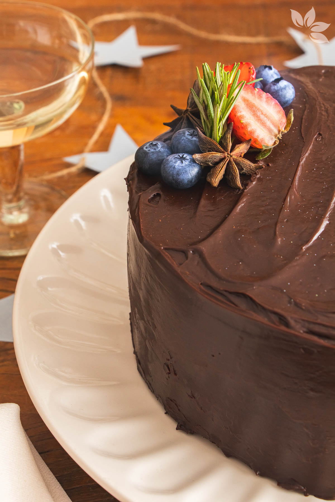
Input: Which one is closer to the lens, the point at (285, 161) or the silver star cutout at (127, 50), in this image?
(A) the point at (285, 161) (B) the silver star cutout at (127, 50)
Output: (A)
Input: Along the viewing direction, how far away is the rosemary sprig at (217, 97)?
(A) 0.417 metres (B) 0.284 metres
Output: (A)
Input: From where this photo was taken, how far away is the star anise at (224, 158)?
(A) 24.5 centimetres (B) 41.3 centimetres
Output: (B)
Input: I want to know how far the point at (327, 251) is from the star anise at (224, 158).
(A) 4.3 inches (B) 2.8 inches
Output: (B)
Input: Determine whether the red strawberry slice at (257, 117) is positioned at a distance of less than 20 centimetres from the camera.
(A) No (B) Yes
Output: (A)
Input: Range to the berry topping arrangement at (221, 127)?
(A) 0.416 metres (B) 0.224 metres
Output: (A)
